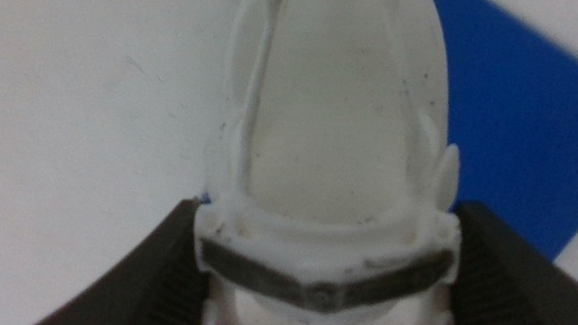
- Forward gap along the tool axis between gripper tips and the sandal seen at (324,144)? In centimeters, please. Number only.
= 3.8
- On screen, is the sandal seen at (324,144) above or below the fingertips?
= above
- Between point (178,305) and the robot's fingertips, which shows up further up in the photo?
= the robot's fingertips
